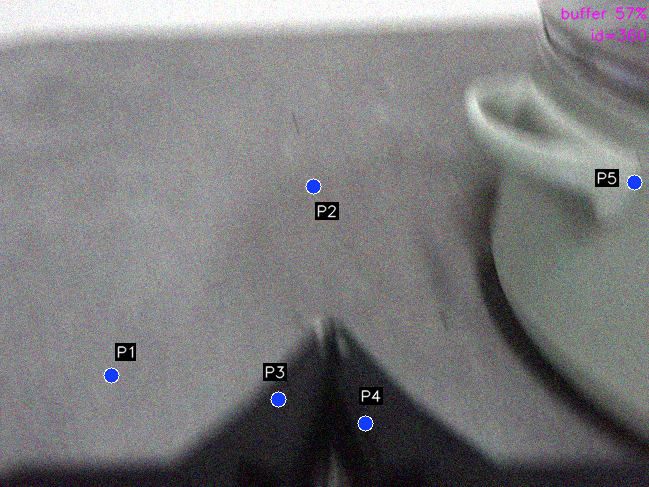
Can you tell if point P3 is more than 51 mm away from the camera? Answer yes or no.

yes

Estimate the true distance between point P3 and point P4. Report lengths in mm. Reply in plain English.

It comes to 15 mm.

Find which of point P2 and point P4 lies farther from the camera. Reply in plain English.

Point P2.

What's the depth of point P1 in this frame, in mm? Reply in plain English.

Depth: 278 mm.

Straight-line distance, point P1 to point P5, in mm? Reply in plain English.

227 mm

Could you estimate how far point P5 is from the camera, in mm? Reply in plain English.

Approximately 187 mm.

